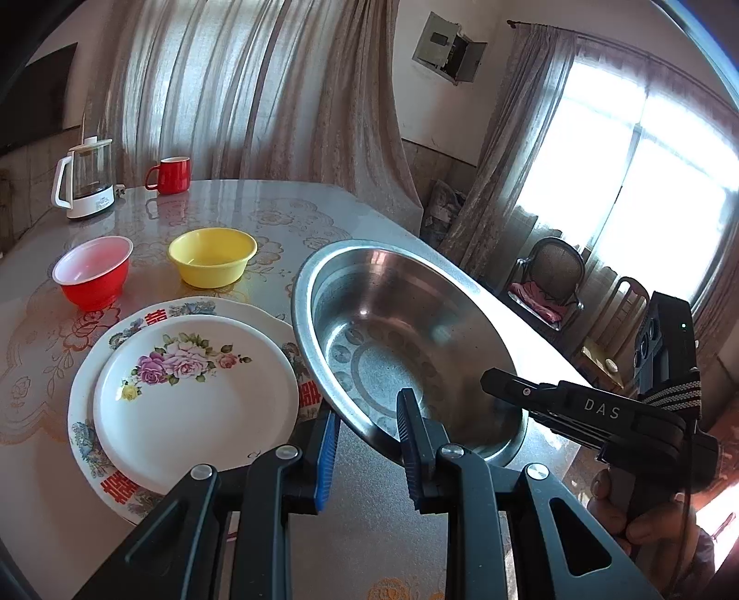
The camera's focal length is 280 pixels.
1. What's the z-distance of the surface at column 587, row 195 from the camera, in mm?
About 1550 millimeters from the camera.
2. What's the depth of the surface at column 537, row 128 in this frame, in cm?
159.2 centimeters, roughly.
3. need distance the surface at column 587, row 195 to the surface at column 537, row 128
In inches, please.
Around 26.8 inches.
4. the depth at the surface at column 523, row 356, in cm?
Close to 38.5 centimeters.
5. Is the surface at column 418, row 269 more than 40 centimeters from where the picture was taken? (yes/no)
no
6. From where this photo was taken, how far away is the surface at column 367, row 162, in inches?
I'd say 66.1 inches.
